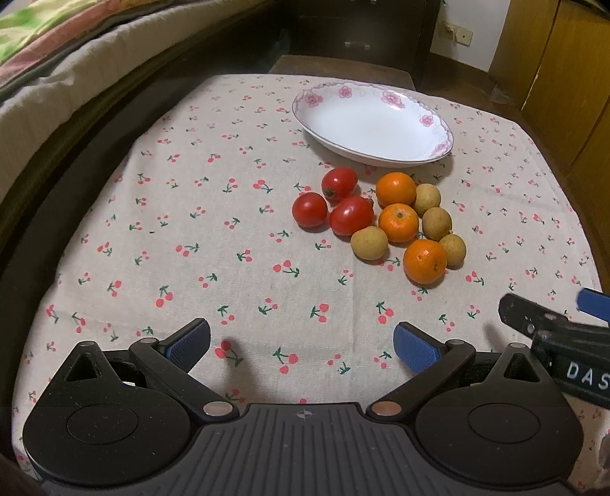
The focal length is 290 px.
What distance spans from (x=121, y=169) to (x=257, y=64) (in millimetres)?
623

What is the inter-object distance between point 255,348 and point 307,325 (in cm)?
3.9

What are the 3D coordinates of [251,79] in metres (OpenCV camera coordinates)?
(-0.088, -0.280, 0.412)

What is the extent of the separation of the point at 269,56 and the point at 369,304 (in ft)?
3.016

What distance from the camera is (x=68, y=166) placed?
0.646 feet

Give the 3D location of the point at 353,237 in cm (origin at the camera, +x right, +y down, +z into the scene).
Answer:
(3.6, -0.8, 21.3)

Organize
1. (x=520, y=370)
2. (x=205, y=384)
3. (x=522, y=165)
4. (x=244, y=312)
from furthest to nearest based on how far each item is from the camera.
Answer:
(x=522, y=165)
(x=244, y=312)
(x=205, y=384)
(x=520, y=370)

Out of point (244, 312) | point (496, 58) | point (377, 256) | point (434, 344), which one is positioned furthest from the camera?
point (496, 58)

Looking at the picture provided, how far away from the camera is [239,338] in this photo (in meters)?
0.180

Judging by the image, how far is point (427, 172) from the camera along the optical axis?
0.287m

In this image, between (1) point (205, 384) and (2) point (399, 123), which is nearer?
(1) point (205, 384)

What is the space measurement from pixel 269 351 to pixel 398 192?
16.5cm

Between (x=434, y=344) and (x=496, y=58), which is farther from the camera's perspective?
(x=496, y=58)

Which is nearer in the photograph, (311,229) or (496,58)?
(311,229)

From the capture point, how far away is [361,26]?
0.809 metres

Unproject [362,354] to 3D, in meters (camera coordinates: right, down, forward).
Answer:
(0.038, 0.070, 0.178)

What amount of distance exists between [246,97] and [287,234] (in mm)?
261

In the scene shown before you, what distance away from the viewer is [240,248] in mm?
221

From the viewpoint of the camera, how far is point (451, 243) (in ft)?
0.692

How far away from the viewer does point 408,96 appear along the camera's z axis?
1.091 ft

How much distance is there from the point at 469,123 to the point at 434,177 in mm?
192

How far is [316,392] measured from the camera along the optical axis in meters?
0.163

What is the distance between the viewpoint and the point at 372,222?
0.802 feet
